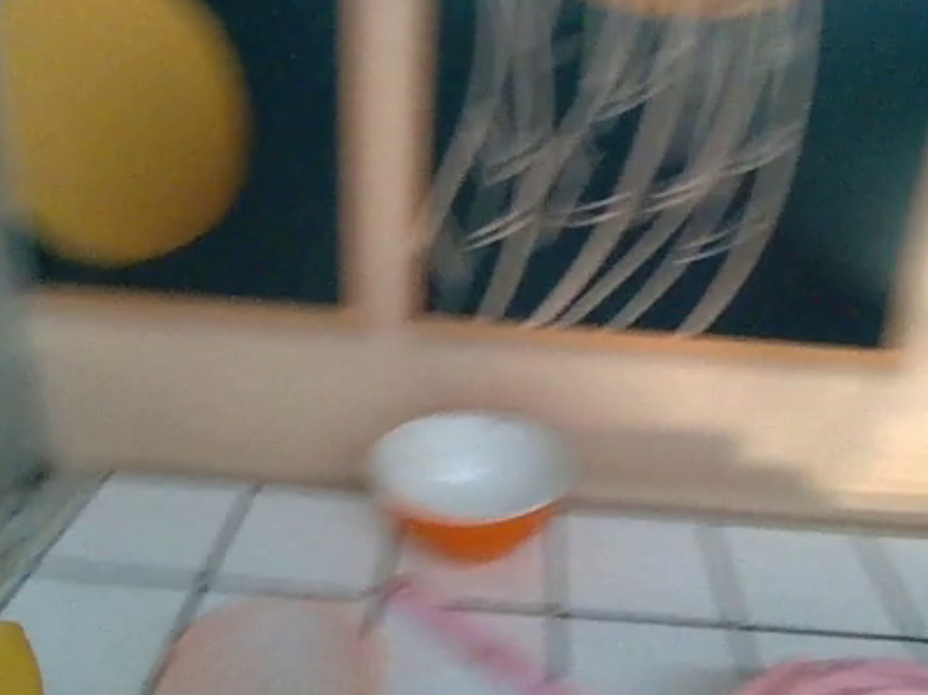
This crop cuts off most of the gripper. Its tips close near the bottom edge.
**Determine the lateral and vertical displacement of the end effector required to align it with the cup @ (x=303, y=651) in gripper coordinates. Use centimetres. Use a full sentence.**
The alignment correction needed for the cup @ (x=303, y=651) in gripper coordinates is 7.1 centimetres to the left and 19.1 centimetres down.

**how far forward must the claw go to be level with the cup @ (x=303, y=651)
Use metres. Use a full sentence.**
Along the tool axis, the cup @ (x=303, y=651) sits beyond the tool tip by 0.191 metres.

